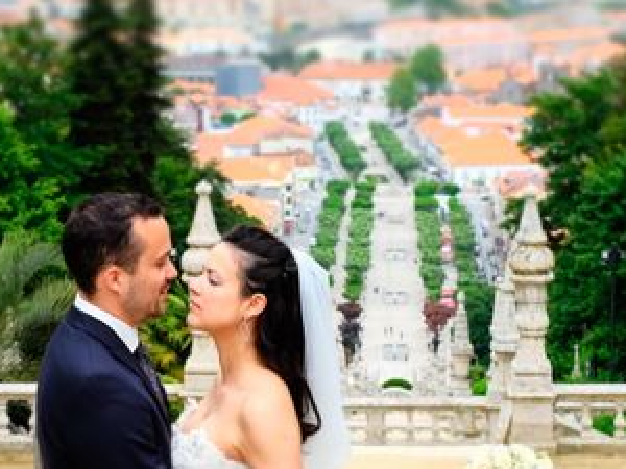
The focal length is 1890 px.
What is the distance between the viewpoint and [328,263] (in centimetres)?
1489

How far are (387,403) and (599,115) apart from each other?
22.6ft

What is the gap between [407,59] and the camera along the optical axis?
18.2m

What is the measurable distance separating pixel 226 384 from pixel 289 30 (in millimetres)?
10369

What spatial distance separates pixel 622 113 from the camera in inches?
884

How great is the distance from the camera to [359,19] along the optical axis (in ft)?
49.6

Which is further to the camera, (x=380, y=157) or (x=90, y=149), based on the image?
(x=90, y=149)

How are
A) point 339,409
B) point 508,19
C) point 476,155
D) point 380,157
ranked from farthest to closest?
1. point 476,155
2. point 380,157
3. point 508,19
4. point 339,409

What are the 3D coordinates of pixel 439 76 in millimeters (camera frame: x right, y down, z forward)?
(1252, -1574, 18976)

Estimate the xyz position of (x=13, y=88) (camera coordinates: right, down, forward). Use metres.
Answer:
(-3.93, -1.92, 24.80)

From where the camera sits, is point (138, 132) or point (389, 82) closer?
point (389, 82)

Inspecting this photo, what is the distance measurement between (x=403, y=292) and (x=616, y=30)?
23.4 ft

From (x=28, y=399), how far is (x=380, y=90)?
475cm

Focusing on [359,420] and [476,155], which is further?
[476,155]

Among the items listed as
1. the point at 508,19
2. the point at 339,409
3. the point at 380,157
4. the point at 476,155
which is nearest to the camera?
the point at 339,409

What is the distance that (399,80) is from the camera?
1822 cm

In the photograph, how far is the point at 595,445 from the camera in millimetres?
16683

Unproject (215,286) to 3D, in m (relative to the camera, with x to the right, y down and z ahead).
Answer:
(-0.20, 0.11, 3.85)

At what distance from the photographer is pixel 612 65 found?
692 inches

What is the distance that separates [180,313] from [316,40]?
10.1ft

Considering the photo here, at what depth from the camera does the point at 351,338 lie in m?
17.2

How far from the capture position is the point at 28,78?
24.2 metres

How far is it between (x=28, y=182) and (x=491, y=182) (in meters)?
7.48
